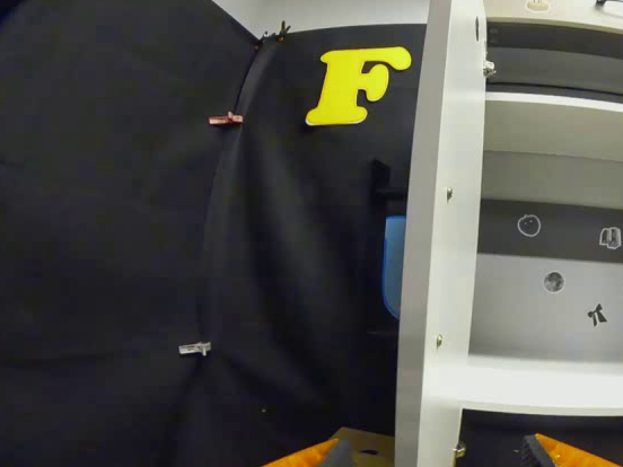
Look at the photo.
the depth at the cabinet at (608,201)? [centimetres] Around 52.2 centimetres.
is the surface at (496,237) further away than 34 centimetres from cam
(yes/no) Yes.
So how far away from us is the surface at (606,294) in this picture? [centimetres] Around 50.9 centimetres.
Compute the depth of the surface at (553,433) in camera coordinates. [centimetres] Around 49.2 centimetres.
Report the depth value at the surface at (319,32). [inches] Around 42.8 inches.
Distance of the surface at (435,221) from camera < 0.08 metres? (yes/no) No.
